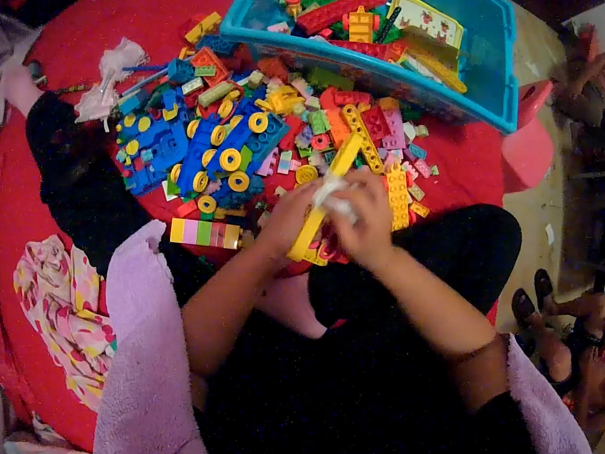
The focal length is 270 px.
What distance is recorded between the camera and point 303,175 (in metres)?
0.407

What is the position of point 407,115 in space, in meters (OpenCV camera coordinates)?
(0.168, -0.190, 0.407)

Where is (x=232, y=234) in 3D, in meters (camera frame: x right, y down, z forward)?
(-0.095, 0.009, 0.361)

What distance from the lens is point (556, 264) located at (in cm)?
113.0

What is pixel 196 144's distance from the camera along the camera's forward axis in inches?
13.53

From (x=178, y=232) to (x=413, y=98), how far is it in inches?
15.27

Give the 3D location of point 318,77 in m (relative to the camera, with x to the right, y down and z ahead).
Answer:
(0.016, -0.217, 0.354)

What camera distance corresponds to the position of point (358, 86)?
1.199 feet

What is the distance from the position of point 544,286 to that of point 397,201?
59.89 inches

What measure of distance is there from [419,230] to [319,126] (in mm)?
235

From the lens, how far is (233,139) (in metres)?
0.341

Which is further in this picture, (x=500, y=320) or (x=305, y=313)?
(x=500, y=320)

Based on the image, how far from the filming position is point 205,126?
34.3cm

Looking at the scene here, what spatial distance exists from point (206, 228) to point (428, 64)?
456 mm

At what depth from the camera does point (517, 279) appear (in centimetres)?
117.3

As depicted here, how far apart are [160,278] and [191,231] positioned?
76mm

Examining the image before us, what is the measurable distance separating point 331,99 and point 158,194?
296mm

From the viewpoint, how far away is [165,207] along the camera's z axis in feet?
1.266

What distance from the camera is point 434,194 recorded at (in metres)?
0.435
